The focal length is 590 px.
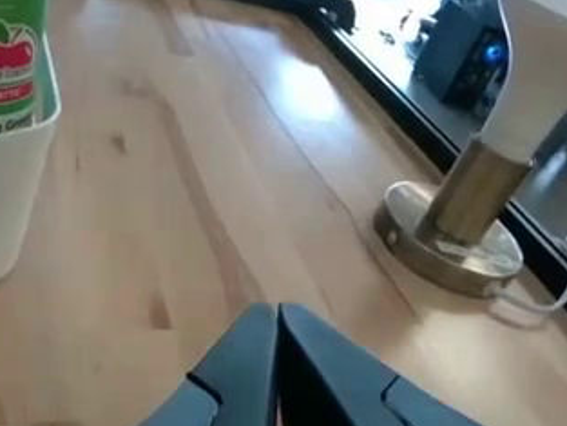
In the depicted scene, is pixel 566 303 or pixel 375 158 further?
pixel 375 158

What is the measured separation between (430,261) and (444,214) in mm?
37

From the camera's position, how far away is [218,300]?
0.941ft

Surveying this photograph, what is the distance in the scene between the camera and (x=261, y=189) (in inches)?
15.18

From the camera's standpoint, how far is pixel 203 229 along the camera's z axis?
0.328 meters

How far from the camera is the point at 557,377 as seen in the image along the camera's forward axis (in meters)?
0.336

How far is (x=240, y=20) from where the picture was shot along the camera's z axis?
0.662 m

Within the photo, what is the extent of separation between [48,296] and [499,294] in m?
0.270

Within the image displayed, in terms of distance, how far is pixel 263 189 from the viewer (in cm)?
38.6

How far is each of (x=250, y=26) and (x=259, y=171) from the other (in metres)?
0.310

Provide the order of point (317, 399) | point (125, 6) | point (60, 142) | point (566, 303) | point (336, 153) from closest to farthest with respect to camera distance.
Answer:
point (317, 399)
point (60, 142)
point (566, 303)
point (336, 153)
point (125, 6)

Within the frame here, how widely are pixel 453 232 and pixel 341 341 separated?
0.311 m

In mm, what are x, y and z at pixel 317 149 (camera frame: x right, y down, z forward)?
(26, -49, 465)

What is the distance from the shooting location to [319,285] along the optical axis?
0.325 m

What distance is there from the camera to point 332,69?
637mm

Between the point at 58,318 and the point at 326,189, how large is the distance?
0.736ft

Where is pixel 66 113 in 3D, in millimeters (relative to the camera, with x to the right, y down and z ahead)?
(-140, -64, 373)

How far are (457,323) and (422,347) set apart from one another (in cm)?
3.9

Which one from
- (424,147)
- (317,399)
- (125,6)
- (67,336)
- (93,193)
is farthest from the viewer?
(125,6)

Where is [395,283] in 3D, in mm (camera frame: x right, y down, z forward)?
(65, 42, 354)

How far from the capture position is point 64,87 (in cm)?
39.8

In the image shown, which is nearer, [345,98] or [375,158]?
[375,158]

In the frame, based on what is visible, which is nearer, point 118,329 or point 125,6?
point 118,329
